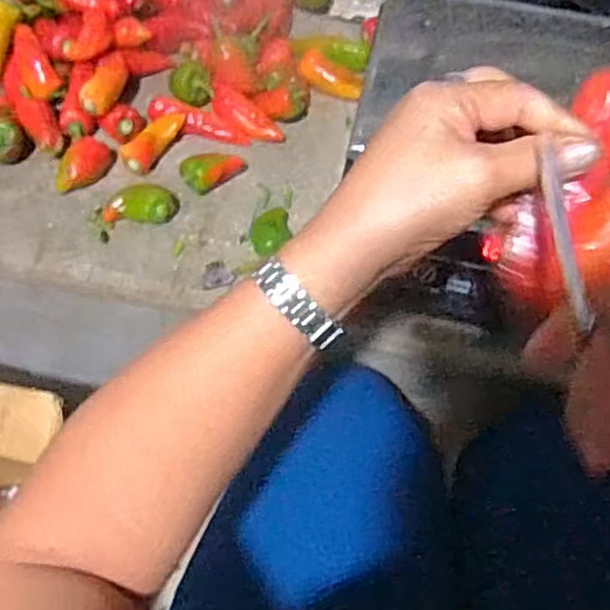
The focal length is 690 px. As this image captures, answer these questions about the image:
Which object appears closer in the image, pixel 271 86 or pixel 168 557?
pixel 168 557

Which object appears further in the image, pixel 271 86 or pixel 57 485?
pixel 271 86

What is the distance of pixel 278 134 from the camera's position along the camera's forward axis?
0.705 metres

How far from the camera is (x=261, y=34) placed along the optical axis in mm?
767

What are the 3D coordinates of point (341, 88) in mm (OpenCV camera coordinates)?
(40, -236, 742)

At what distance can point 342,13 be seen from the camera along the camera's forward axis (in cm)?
80.7

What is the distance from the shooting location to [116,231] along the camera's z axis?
64.7 centimetres

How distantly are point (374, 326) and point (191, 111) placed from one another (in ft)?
0.981

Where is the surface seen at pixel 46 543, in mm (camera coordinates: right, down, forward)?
(-104, 96, 277)

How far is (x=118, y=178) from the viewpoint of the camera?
67.0cm

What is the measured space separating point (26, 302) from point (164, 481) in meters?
0.452

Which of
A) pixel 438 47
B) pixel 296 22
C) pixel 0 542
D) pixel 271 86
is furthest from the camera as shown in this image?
pixel 296 22

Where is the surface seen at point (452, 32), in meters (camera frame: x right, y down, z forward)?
(0.141, -0.261, 0.655)

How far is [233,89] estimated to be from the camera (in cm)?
70.6

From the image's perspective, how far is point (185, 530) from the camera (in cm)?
30.6

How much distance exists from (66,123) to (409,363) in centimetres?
41.3

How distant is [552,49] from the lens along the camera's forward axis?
0.661m

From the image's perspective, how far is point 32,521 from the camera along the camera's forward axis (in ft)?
0.928

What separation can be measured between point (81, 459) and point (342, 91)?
559mm

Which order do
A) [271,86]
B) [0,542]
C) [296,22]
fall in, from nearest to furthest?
[0,542], [271,86], [296,22]

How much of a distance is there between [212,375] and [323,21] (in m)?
0.633

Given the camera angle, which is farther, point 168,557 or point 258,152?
point 258,152

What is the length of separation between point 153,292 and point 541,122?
0.416 meters
